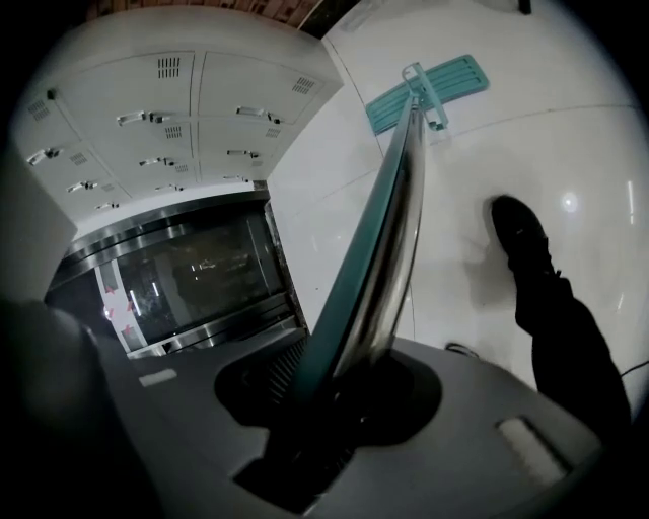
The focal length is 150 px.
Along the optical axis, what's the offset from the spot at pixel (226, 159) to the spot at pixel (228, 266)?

approximately 0.422 metres

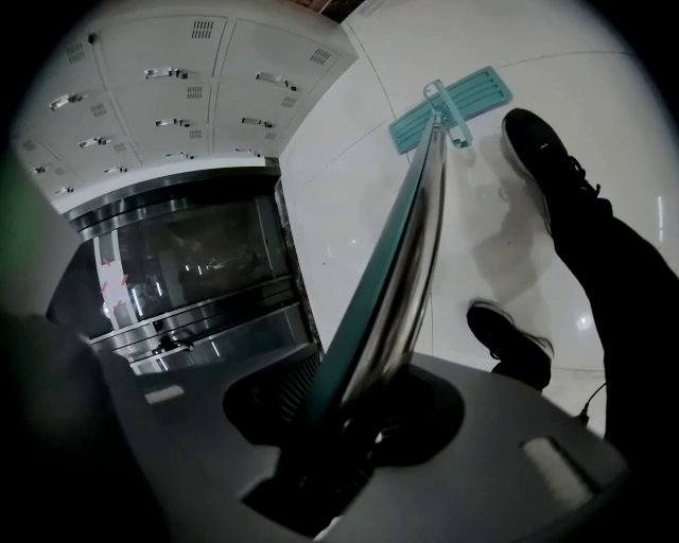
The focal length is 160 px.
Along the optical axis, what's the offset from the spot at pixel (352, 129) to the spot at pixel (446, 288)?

approximately -0.081 metres

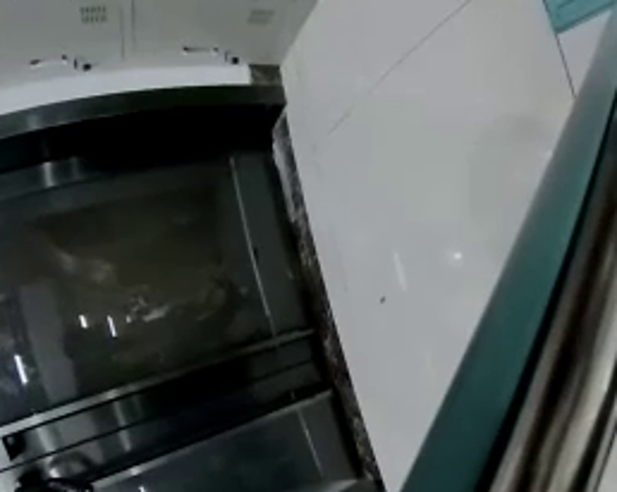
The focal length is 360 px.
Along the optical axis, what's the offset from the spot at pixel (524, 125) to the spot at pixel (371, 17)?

approximately 0.299 metres

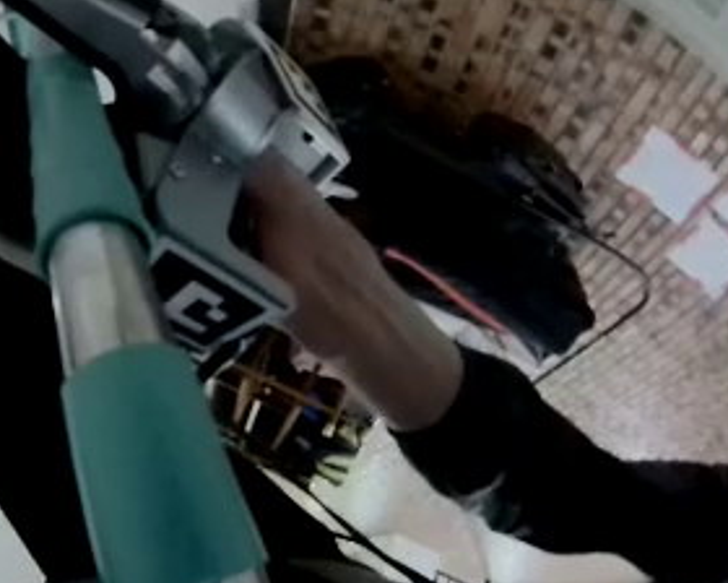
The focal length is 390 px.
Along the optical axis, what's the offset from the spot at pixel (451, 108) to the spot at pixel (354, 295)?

approximately -0.903 metres

